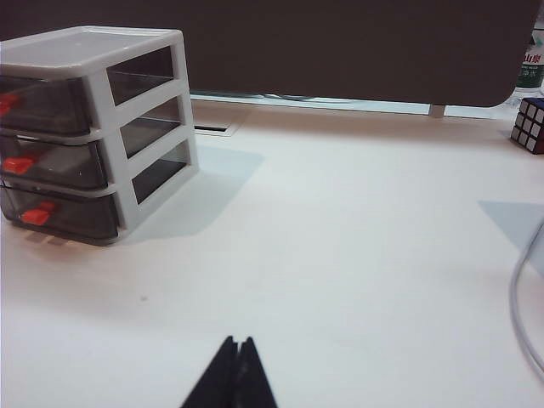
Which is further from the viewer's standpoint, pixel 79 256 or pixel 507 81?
pixel 507 81

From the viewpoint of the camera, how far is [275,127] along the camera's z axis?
611 millimetres

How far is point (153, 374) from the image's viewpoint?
24.8 centimetres

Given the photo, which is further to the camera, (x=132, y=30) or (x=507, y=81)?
(x=507, y=81)

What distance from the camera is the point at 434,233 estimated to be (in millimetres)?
379

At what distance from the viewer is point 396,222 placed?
394 mm

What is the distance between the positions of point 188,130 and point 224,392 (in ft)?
1.284

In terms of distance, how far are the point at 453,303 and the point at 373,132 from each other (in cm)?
35.0

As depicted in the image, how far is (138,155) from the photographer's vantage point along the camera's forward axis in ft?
1.202

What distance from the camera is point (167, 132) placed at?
0.416m

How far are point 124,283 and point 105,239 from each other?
56mm

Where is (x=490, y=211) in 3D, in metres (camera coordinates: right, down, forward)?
(0.227, 0.009, 0.412)

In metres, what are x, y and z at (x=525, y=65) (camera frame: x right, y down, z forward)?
(0.423, -0.233, 0.658)

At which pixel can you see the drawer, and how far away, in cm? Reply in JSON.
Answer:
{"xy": [93, 136], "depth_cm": 30.6}

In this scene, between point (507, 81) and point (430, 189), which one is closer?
point (430, 189)

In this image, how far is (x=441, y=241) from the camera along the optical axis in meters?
0.367

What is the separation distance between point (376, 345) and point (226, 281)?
12.6 centimetres

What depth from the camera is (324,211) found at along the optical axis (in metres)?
0.410
